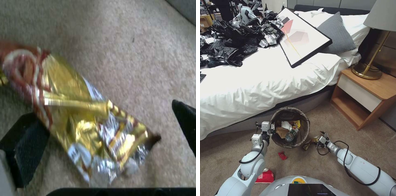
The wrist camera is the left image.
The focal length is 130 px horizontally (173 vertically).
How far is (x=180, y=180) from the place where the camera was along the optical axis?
0.165 metres

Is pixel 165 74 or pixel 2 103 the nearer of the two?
pixel 2 103

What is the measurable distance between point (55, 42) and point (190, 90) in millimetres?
232

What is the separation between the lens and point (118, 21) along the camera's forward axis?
22.0cm

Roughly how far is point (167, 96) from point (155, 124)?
4.9 cm

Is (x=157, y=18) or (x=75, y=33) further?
(x=157, y=18)

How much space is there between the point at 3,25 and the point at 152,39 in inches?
8.82

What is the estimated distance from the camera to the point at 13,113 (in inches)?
4.91

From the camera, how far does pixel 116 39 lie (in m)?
0.205

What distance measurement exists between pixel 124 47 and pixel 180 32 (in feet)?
0.553

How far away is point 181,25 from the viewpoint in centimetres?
29.5

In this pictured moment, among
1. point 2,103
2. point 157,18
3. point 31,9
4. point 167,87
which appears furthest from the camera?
point 157,18

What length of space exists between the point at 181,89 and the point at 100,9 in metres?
0.170

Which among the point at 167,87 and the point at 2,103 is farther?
the point at 167,87

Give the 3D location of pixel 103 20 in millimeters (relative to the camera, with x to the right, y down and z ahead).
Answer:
(8, -91, 208)

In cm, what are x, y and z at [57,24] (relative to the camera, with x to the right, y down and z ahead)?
(-5.2, -7.2, 17.5)

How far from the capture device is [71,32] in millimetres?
179

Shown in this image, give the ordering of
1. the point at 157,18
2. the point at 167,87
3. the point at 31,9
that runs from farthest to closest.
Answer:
the point at 157,18 → the point at 167,87 → the point at 31,9

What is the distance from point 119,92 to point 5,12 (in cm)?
15.1

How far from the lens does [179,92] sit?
0.218 m

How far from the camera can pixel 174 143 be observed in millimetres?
179

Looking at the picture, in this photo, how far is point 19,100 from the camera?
13.0cm

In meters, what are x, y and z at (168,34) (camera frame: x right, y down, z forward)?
(0.144, -0.097, 0.264)
